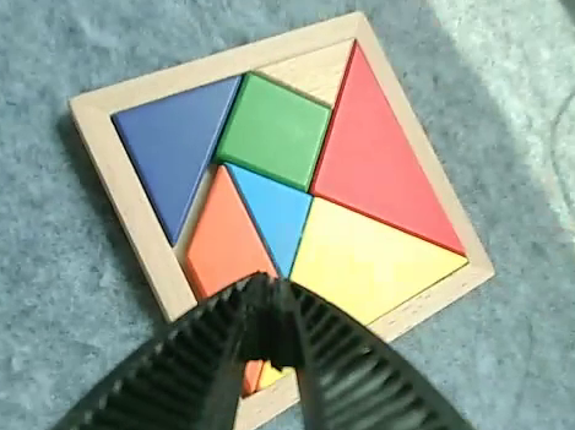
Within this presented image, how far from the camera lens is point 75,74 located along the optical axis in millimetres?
190

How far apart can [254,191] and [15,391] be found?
0.092 m

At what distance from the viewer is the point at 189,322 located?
10.8 cm

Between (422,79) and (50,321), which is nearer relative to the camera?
(50,321)

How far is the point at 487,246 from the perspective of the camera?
231 millimetres

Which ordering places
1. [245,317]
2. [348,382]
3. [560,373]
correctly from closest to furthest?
1. [348,382]
2. [245,317]
3. [560,373]

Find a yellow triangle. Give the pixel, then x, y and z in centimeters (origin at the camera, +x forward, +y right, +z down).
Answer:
(369, 256), at (20.2, 3.0, 1.5)

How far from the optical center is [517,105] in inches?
9.97

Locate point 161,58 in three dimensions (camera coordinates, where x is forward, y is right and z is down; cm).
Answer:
(20.1, -4.6, -5.7)

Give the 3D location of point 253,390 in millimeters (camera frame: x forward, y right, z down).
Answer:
(179, -11, 55)

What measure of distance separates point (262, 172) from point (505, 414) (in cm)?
13.3

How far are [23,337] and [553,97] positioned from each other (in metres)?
0.246

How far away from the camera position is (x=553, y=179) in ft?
0.826

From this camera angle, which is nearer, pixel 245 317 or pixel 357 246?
pixel 245 317

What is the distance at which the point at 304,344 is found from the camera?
0.103 metres

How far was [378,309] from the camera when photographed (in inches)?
7.81

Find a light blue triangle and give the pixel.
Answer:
[272, 212]

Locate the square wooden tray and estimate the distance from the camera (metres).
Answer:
(117, 203), 0.178 metres

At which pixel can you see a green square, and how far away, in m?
(275, 129), 0.200 m

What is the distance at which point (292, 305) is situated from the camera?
0.378 feet

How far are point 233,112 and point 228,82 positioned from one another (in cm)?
1.2

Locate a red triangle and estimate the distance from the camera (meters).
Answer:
(378, 157), 0.212 meters
